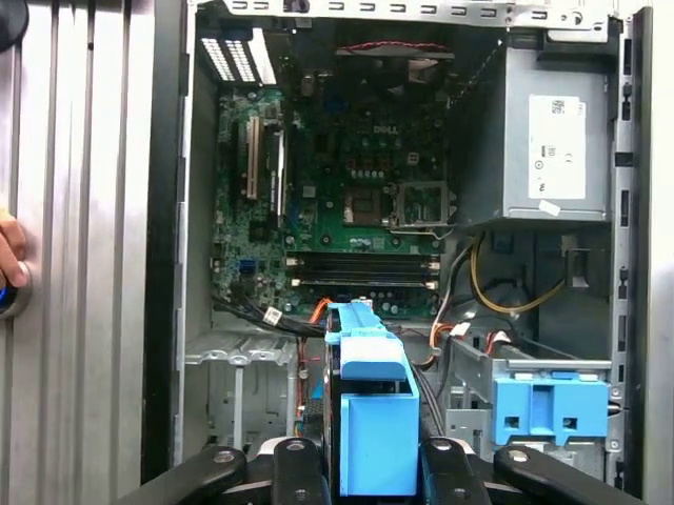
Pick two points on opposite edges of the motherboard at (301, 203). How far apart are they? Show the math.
Actual span ≈ 24.9 cm
Endpoints: (216, 198), (453, 213)
Span in pixels = √((453 - 216)² + (213 - 198)²) = 237 px
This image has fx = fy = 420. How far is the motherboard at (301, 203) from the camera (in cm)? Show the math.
Depth = focal length · actual span / span in pixels = 420 · 24.9 / 237 = 44.1 cm
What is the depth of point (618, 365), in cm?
30.3
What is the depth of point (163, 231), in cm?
29.1
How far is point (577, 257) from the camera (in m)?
0.32
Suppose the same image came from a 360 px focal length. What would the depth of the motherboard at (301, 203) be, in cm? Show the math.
Depth = focal length · actual span / span in pixels = 360 · 24.9 / 237 = 37.8 cm
